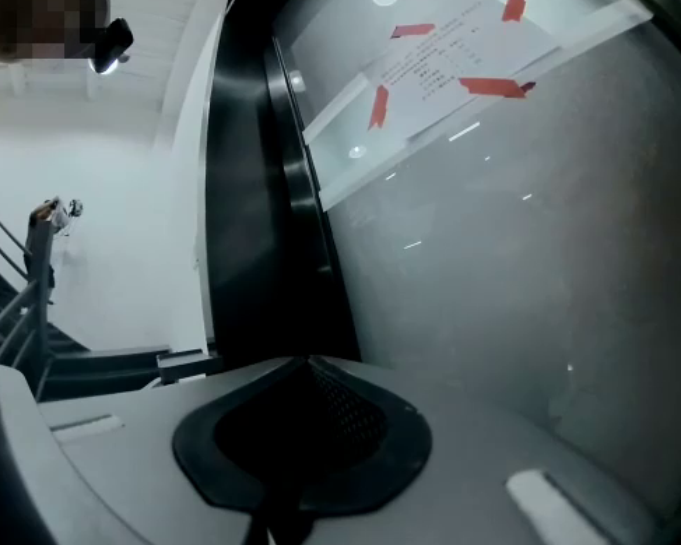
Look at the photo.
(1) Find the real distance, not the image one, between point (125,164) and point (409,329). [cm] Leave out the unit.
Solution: 475.5
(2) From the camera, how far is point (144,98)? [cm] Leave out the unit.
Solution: 247.2
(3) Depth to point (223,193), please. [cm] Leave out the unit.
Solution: 37.9
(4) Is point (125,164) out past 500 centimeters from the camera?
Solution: no
